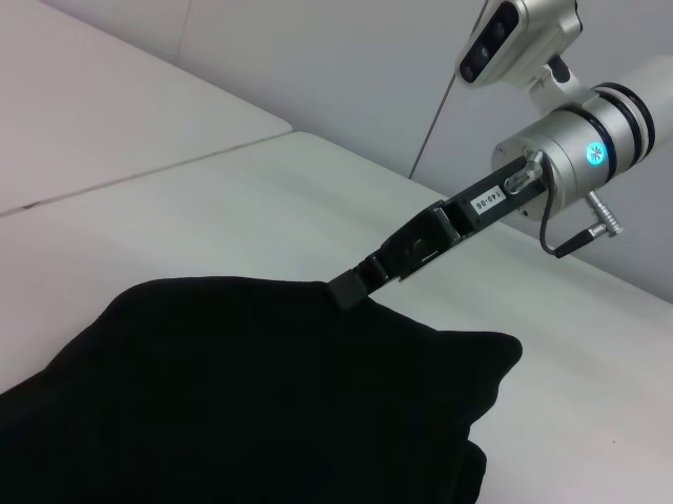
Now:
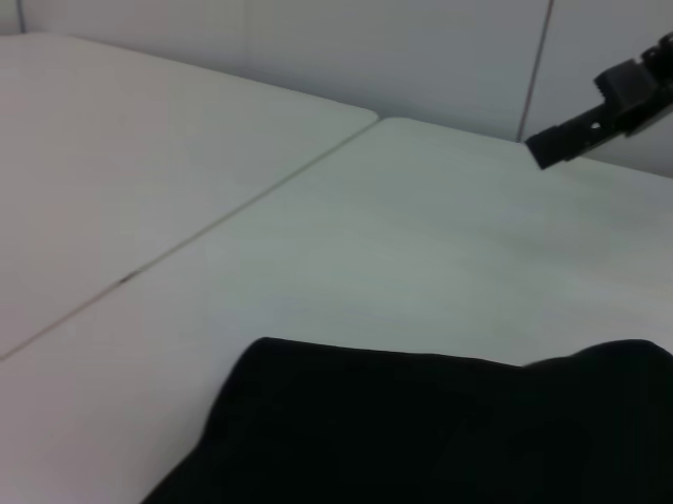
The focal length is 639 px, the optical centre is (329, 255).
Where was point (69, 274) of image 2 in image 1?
out of view
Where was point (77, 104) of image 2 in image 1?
[1, 45]
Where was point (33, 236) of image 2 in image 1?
out of view
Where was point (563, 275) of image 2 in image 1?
[423, 288]
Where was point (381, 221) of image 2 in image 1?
[278, 213]
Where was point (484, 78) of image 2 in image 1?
[391, 116]
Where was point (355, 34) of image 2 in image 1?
[286, 49]
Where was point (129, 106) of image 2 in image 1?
[54, 59]
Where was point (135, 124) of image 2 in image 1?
[57, 76]
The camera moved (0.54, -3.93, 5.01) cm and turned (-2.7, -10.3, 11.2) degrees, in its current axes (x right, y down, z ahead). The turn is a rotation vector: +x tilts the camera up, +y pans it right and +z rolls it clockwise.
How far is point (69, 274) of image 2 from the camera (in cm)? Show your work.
Same point in image 1: out of view, so can't triangulate
Depth by eye ≈ 43.8 cm
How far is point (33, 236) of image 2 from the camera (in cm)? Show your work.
Same point in image 1: out of view, so can't triangulate
Depth by eye ≈ 47.6 cm
